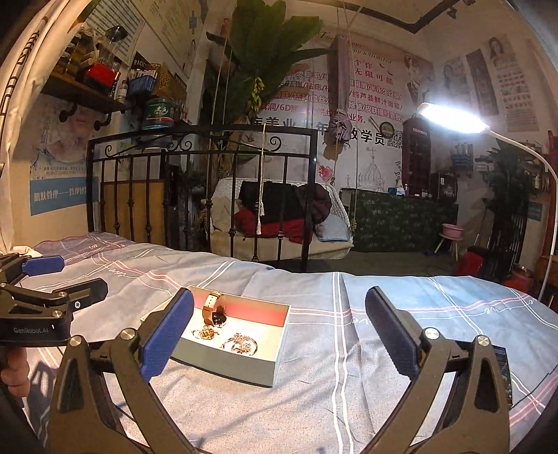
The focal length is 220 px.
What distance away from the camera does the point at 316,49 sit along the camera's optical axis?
1.700 meters

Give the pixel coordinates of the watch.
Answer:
[212,308]

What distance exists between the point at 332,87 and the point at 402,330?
3119 millimetres

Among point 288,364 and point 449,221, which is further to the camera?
point 449,221

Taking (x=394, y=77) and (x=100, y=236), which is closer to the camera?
(x=100, y=236)

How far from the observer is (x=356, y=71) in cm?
241.5

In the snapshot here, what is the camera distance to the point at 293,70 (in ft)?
7.817

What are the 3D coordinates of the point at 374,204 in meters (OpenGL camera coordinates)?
(1.149, 0.248, -2.360)

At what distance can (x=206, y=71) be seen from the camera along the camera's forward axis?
205.2 cm

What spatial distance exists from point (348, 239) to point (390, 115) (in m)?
2.308

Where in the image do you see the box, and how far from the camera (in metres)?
(226,363), 0.216 metres

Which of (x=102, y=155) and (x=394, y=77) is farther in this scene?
(x=394, y=77)

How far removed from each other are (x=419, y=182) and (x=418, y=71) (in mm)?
2112

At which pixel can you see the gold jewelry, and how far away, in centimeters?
(241, 343), 29.8 centimeters

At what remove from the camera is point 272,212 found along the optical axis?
1651 millimetres

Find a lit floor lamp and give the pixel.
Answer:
[453,117]

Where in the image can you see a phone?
(502, 370)

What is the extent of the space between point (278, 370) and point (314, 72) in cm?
319.8

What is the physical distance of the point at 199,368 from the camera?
0.743ft

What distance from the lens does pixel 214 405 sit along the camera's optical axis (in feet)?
0.556

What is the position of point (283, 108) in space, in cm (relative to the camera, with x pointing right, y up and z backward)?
(7.7, 151.1, -249.1)

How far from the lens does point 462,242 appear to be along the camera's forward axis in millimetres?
2136
